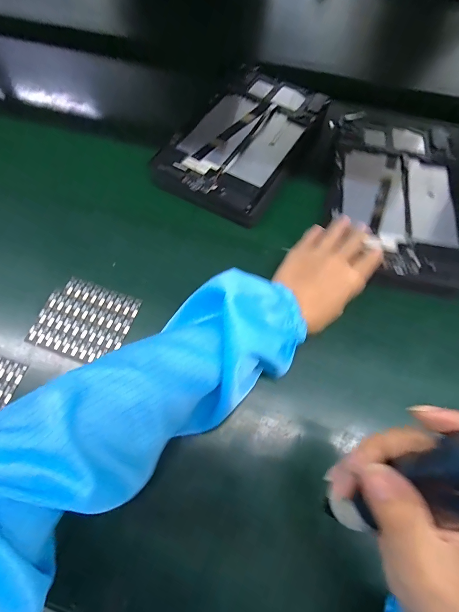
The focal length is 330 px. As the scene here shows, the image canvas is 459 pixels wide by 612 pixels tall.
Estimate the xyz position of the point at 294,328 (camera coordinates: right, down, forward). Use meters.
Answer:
(0.058, 0.020, 0.298)

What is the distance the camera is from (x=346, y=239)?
35.1cm

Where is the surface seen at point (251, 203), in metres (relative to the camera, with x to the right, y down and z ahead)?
(0.026, -0.122, 0.396)

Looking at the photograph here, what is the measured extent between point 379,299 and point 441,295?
0.061m

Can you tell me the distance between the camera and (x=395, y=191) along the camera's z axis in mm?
405

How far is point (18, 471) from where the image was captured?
190 millimetres

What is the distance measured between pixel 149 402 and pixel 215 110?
41.5 centimetres

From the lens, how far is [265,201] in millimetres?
416

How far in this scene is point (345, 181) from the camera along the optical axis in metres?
0.408

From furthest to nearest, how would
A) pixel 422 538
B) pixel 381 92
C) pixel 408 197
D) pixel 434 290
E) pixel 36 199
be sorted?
pixel 381 92 → pixel 36 199 → pixel 408 197 → pixel 434 290 → pixel 422 538

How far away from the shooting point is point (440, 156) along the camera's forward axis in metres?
0.428

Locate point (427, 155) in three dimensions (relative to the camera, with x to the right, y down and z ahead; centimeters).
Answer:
(25.8, -19.6, 43.1)

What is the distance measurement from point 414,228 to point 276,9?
2.210 ft

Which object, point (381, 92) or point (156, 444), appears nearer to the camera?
point (156, 444)

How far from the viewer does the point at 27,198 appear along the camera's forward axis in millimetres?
547

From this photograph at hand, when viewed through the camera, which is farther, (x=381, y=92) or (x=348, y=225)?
(x=381, y=92)

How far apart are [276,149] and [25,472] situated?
42.9cm

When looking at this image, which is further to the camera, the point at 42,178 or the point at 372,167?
the point at 42,178

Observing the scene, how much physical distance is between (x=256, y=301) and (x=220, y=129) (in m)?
0.299

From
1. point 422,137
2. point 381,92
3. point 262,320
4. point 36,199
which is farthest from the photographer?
point 381,92

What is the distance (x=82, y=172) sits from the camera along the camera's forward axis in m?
0.601

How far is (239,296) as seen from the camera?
0.869ft
